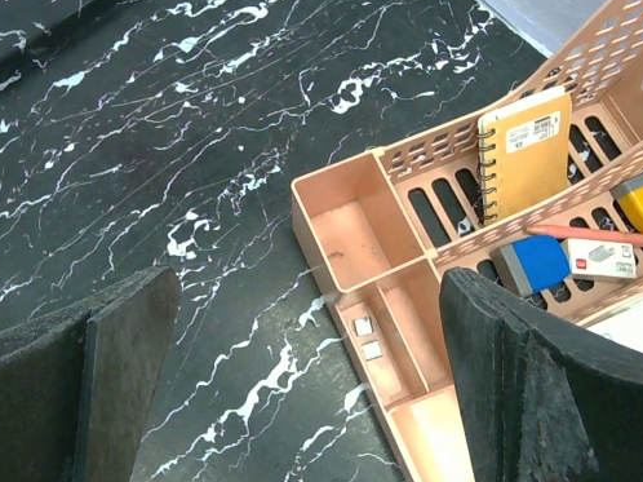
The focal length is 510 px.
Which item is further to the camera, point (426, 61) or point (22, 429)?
point (426, 61)

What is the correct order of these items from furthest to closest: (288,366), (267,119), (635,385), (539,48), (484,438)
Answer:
1. (539,48)
2. (267,119)
3. (288,366)
4. (484,438)
5. (635,385)

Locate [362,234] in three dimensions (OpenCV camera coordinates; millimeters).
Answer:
(34, -6, 420)

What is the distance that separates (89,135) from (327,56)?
0.226 meters

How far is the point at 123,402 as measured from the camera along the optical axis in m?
0.116

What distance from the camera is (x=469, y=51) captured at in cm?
48.6

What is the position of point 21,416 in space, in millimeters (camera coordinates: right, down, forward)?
(-45, 26, 77)

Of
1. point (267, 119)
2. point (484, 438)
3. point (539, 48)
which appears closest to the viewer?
point (484, 438)

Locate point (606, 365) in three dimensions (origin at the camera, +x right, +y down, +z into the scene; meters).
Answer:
(0.042, 0.018, 0.074)

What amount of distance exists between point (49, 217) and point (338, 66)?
0.937 feet

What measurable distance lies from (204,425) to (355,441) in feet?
0.364

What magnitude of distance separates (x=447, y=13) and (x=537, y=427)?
49.7 cm

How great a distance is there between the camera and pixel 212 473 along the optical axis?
0.367 metres

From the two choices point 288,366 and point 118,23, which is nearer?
point 288,366

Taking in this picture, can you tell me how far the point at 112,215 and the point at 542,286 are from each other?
34.9 cm

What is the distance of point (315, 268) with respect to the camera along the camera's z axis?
0.383m

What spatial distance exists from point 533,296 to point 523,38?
263mm

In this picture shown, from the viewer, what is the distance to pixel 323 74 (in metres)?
0.470

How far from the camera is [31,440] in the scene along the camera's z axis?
0.261 ft

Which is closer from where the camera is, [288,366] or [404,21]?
[288,366]

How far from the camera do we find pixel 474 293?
121 mm

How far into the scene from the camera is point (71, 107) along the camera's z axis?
44.7cm

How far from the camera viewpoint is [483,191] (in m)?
0.397
